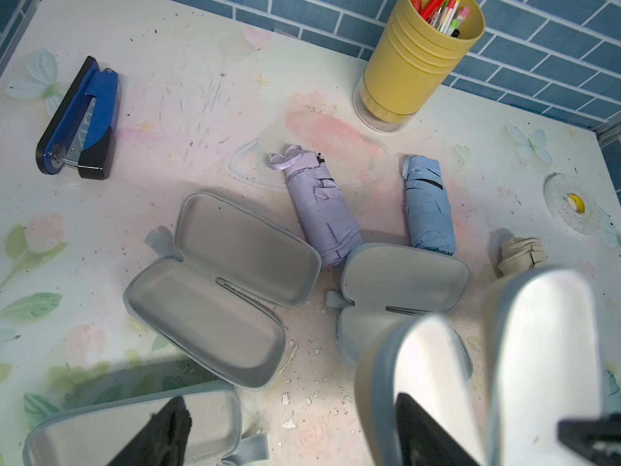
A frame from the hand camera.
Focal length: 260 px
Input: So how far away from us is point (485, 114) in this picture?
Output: 59.3 centimetres
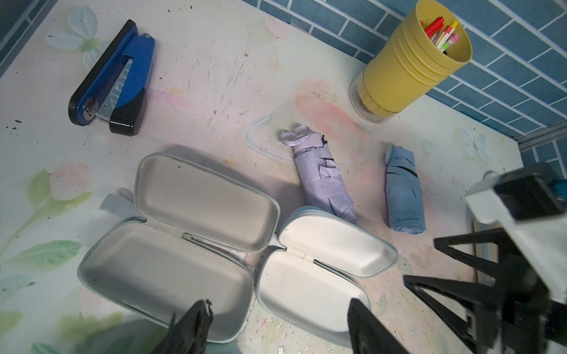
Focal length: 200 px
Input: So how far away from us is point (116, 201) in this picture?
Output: 24.8 centimetres
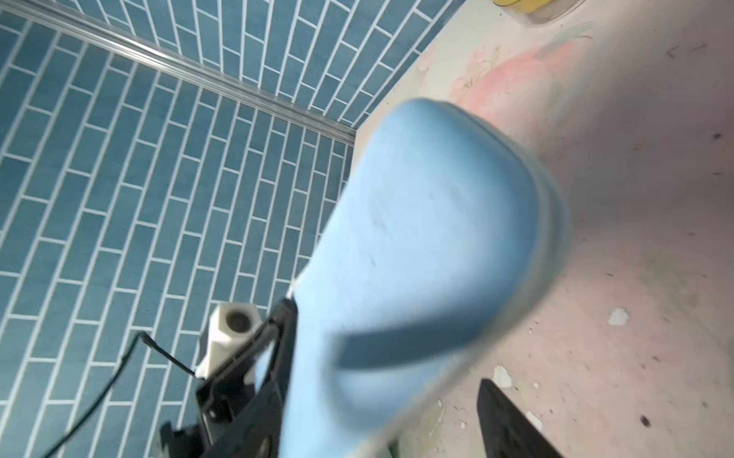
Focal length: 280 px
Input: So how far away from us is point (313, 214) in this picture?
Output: 73.9 centimetres
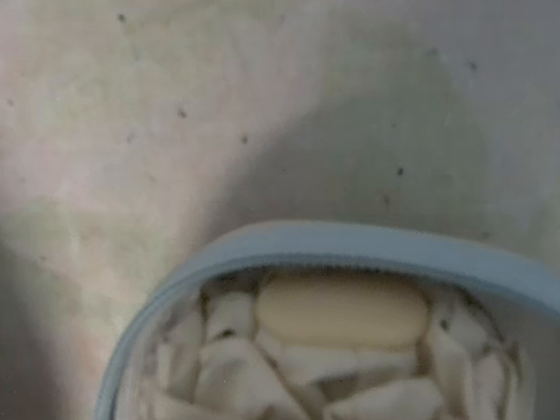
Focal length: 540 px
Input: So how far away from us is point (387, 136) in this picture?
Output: 8.5 centimetres
